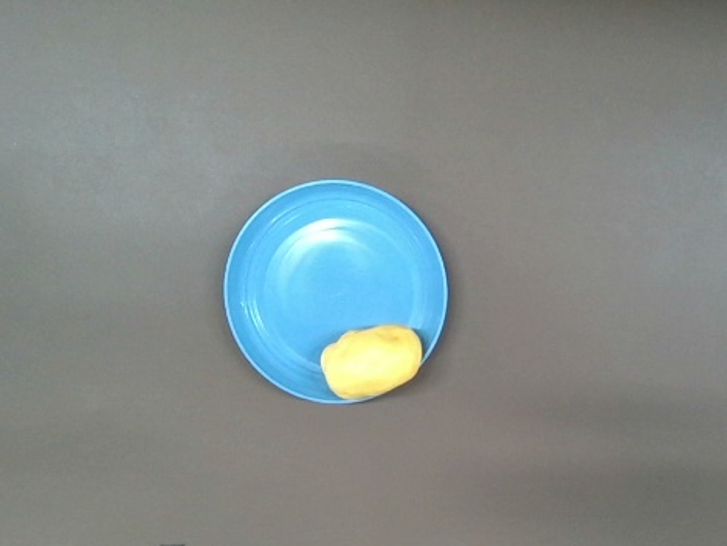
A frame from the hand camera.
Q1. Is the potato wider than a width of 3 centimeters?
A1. yes

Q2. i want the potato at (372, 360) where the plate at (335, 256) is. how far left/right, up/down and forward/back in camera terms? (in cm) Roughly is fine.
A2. 4 left; 9 up; 4 forward

